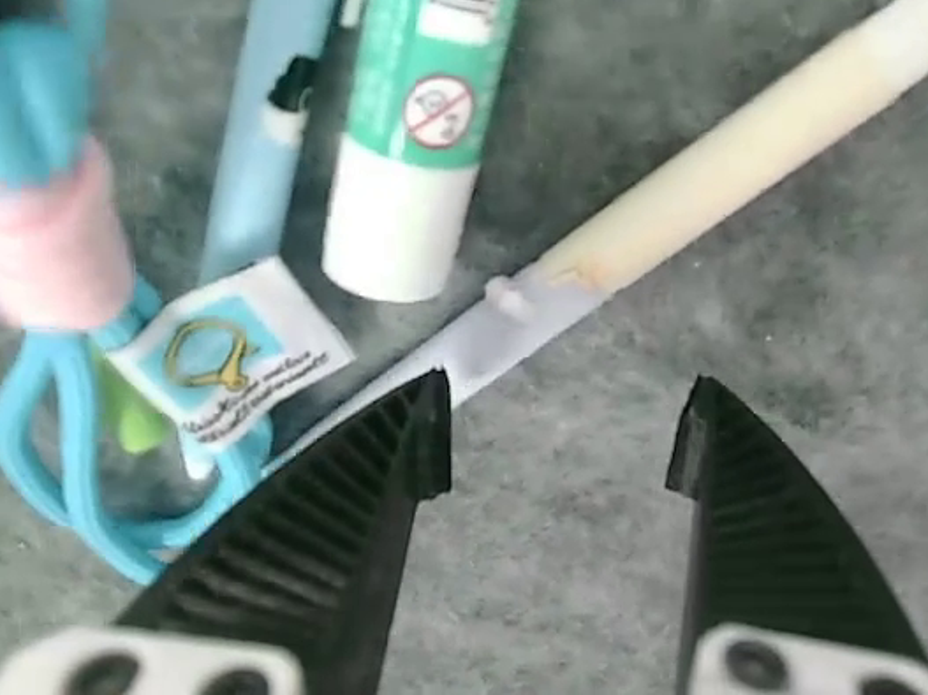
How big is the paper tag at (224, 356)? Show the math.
Actual span ≈ 2.7 cm
Endpoints: (156, 404), (309, 299)
Span in the image = sqrt((309 - 156)^2 + (404 - 299)^2) = 186 px
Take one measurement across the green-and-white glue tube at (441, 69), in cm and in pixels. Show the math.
Actual span ≈ 1.9 cm
Endpoints: (360, 49), (496, 83)
Span in the image = sqrt((496 - 360)^2 + (83 - 49)^2) = 140 px
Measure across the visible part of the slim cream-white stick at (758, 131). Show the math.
Actual span ≈ 1.2 cm
Endpoints: (742, 108), (788, 174)
Span in the image = sqrt((788 - 742)^2 + (174 - 108)^2) = 80 px
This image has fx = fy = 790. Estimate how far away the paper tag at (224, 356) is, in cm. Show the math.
Distance = focal length * actual span / span in the image = 790 * 2.7 / 186 = 11.5 cm
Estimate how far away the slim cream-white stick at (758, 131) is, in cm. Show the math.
Distance = focal length * actual span / span in the image = 790 * 1.2 / 80 = 11.8 cm
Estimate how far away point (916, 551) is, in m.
0.155
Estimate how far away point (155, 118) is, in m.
0.126
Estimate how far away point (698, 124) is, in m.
0.122
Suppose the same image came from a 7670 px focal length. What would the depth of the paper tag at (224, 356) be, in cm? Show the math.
Distance = focal length * actual span / span in the image = 7670 * 2.7 / 186 = 111.3 cm
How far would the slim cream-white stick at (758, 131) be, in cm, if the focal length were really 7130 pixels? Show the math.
Distance = focal length * actual span / span in the image = 7130 * 1.2 / 80 = 107.0 cm
